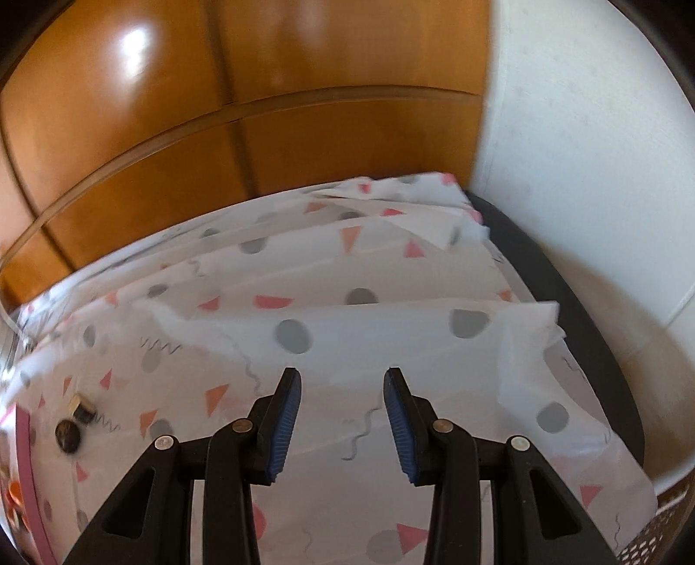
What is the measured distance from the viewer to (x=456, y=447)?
62 millimetres

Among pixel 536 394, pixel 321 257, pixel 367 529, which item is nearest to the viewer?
pixel 367 529

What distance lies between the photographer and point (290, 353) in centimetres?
21.2

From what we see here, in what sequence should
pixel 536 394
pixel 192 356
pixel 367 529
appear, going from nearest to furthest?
pixel 367 529 → pixel 536 394 → pixel 192 356

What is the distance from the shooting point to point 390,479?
153mm

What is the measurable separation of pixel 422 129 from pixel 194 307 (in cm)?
39.6

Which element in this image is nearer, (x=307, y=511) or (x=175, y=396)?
(x=307, y=511)

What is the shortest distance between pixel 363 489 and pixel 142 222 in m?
0.44

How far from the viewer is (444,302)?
0.19m

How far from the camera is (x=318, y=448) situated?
0.560ft

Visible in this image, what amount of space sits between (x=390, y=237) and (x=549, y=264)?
0.24 m

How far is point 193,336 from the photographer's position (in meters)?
0.23

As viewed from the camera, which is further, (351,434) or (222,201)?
(222,201)

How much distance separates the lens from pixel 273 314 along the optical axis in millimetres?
213

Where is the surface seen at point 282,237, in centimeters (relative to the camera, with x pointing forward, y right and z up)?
(27.8, -6.9, 4.8)

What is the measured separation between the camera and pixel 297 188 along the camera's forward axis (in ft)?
1.23

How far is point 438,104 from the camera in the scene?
0.33 meters

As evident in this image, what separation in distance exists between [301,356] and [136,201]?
1.104ft

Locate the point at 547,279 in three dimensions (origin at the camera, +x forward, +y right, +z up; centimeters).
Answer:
(28.2, 26.5, 1.0)

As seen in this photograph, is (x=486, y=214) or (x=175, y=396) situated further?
(x=486, y=214)

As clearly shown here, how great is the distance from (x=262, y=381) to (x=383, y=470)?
0.12 metres

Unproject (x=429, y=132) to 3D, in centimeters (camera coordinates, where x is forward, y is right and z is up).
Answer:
(36.3, 13.0, 23.9)

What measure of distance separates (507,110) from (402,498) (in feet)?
1.69
